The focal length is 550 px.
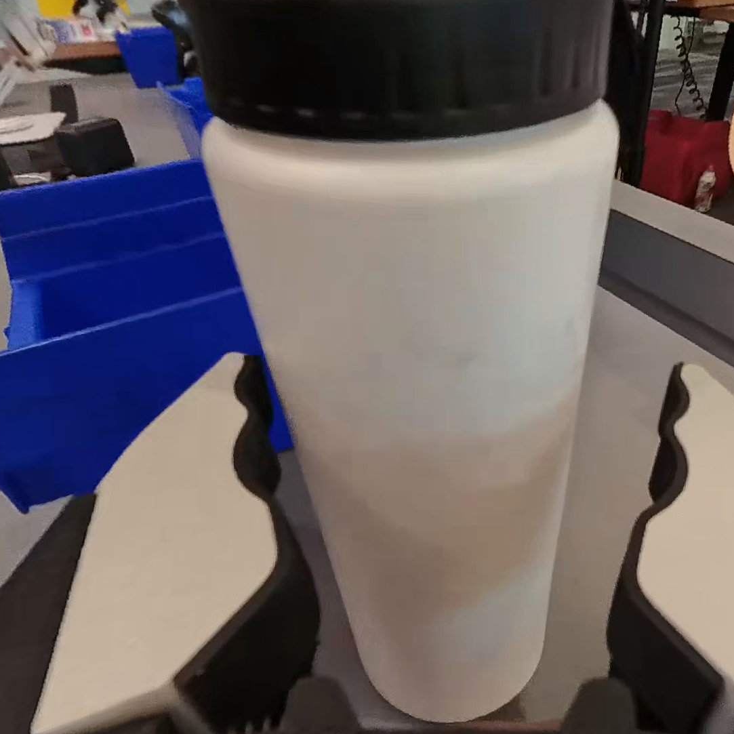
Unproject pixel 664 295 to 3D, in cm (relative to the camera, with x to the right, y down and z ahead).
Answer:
(22.6, -5.4, 38.2)

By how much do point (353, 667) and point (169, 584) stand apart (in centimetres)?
15.3

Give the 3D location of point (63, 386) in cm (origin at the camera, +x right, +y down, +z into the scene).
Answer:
(-11.1, 0.9, 23.1)

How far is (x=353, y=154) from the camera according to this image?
0.076 m

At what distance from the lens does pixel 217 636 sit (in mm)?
67

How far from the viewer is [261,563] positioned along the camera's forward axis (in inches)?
2.96

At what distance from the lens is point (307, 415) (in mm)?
110

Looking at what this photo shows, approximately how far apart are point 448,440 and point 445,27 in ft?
0.208

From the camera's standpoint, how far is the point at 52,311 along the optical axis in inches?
15.99

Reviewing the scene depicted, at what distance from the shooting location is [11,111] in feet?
4.253

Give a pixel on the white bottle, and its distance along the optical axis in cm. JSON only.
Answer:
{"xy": [421, 381], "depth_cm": 9.2}

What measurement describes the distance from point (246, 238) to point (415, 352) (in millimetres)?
32

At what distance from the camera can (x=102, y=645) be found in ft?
0.223

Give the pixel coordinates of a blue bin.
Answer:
[111,312]

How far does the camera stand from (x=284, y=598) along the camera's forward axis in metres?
0.071
